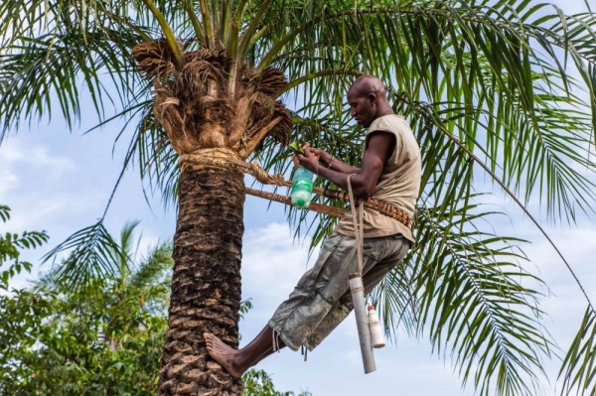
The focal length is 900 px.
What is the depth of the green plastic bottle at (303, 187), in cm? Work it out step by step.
Opposite edges: (305, 168), (298, 208)
Real size ~ 20.4 cm
Size in pixels = sqrt((305 - 298)**2 + (208 - 168)**2) = 41 px
Depth = focal length * real size / size in pixels = 900 * 20.4 / 41 = 447.8 cm
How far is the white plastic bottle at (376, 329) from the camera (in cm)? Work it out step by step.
Opposite edges: (369, 304), (379, 348)
Real size ~ 19.9 cm
Size in pixels = sqrt((379 - 369)**2 + (348 - 304)**2) = 45 px
Depth = focal length * real size / size in pixels = 900 * 19.9 / 45 = 398.0 cm
